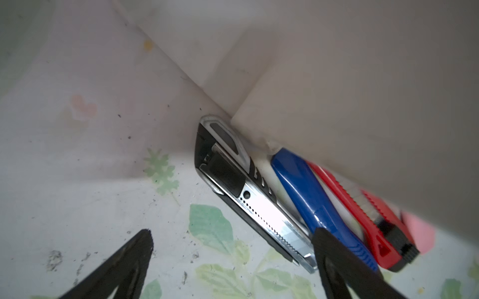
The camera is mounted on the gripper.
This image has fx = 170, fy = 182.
- Is the gap between the fingertips and the silver-and-black art knife at column 248, row 197 smaller than 2 centimeters?
- Nope
- how far till the fingertips are even with the blue art knife at column 311, row 197
Answer in centimetres. Round it.
- About 4 centimeters along the axis.
- Would the red art knife at column 362, row 214 remain out ahead of the end effector after it moves 2.2 centimeters forward?
- Yep
- Quick one: is the red art knife at column 362, row 214 leftward of the tool tip?
- Nope
